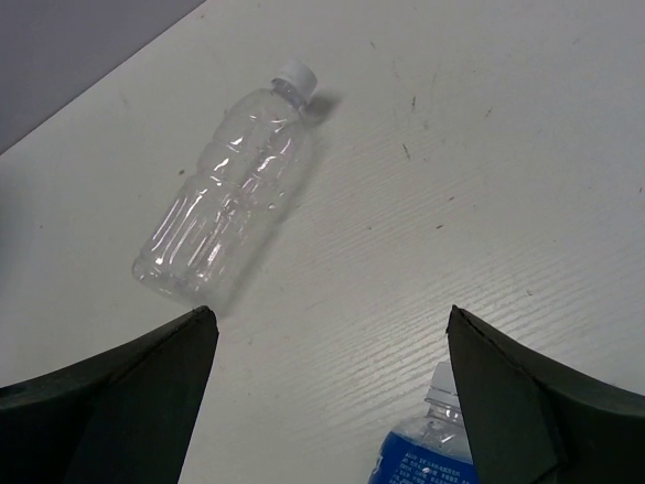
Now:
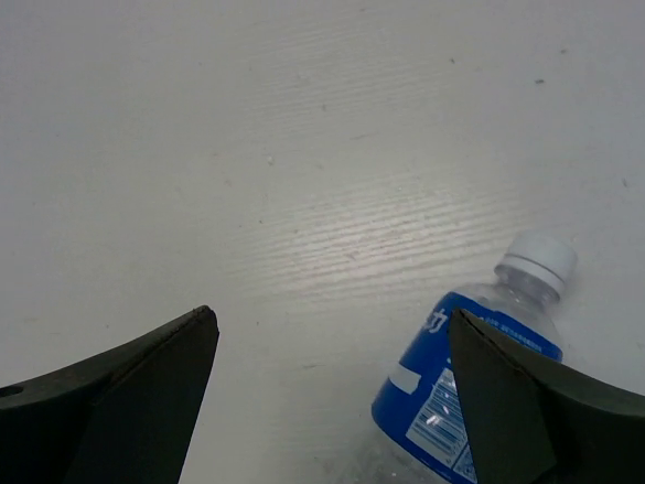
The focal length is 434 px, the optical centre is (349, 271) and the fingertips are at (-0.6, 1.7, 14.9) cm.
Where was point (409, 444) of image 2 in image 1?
out of view
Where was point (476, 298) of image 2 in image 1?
[405, 435]
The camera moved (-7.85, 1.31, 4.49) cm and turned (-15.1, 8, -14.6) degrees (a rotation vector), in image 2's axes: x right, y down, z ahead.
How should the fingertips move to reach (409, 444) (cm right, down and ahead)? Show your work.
Match in image 1: out of view, so can't triangulate
Depth ≈ 17.3 cm
Right of the camera = (x - centre x) * depth / focal length = (409 - 349) * 17.3 / 434 = 2.4 cm
Down from the camera = (y - centre y) * depth / focal length = (444 - 271) * 17.3 / 434 = 6.9 cm
Offset = (right, down, depth) - fingertips = (2.4, 6.9, 17.3) - (-0.6, 1.7, 14.9) = (3.0, 5.2, 2.4) cm
Would closing now pinch that exact spot? no
